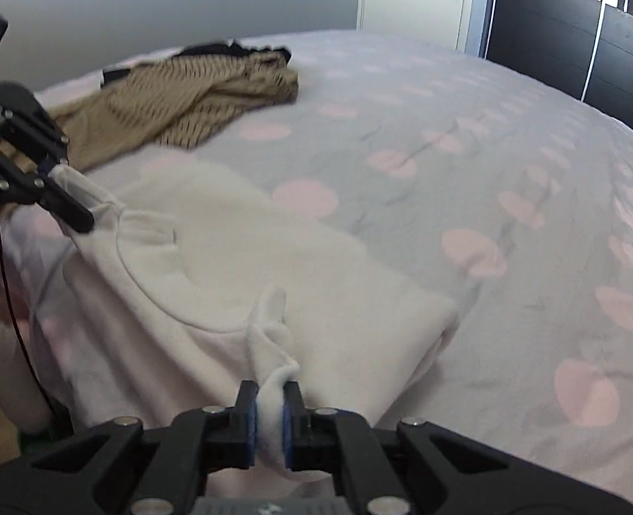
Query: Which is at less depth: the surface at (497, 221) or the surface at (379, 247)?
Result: surface at (379, 247)
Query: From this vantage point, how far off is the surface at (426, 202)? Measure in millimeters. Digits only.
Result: 445
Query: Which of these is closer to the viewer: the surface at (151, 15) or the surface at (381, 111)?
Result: surface at (381, 111)
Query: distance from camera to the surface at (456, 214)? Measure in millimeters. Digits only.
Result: 435
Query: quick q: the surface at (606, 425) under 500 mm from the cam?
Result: yes
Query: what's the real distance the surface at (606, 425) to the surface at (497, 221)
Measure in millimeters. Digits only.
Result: 262
